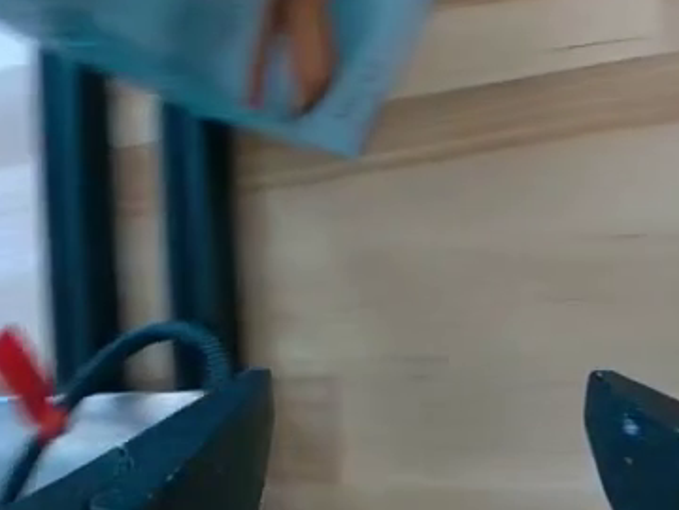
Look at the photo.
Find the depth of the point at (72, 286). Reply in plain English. Its depth is about 24.2 centimeters.
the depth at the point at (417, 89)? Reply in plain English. It's about 21.0 centimeters away.
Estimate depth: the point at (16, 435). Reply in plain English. It's 23.4 centimeters away.
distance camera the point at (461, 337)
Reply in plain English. Close to 19.8 centimeters.
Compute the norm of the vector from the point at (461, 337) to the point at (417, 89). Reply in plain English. I'd say 8.5 centimeters.
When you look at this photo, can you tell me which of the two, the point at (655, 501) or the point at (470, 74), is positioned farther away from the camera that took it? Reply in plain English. The more distant is the point at (470, 74).
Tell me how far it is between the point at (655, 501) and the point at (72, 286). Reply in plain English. That's roughly 22.0 centimeters.
